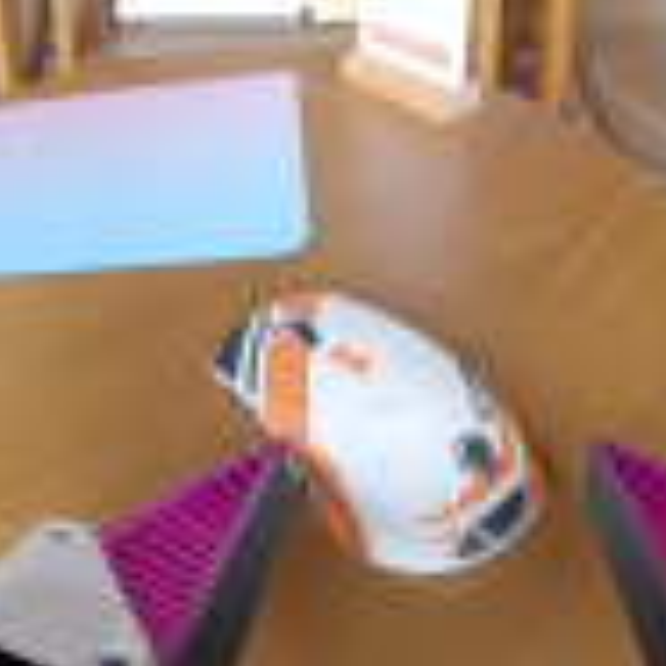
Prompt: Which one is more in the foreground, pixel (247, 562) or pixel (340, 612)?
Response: Pixel (247, 562).

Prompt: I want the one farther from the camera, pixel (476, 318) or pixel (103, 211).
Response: Pixel (103, 211).

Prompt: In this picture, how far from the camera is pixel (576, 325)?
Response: 10.0 inches.

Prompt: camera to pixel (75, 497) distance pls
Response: 8.2 inches.

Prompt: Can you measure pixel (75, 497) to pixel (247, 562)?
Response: 4.5 inches.

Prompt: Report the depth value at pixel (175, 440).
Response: 8.9 inches.

